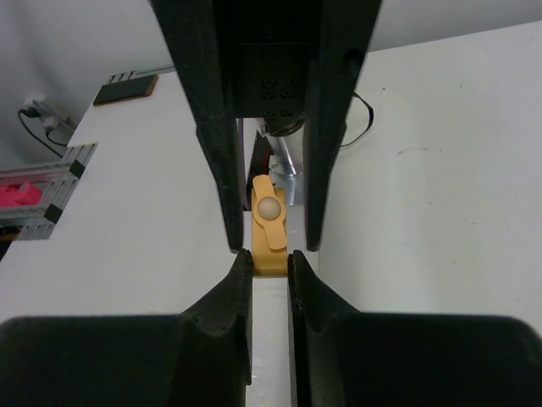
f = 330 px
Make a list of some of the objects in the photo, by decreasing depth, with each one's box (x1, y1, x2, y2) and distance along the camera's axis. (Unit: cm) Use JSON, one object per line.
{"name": "white power plug", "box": [42, 116, 59, 132], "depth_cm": 100.4}
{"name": "black rectangular object", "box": [93, 75, 158, 106], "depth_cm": 77.5}
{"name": "gray metal rack", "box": [0, 143, 97, 240], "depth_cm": 68.5}
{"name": "black rectangular object", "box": [69, 160, 86, 179], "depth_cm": 67.7}
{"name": "pink plastic object", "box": [0, 182, 42, 207], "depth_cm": 65.3}
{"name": "black rectangular object", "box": [43, 204, 63, 224], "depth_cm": 62.6}

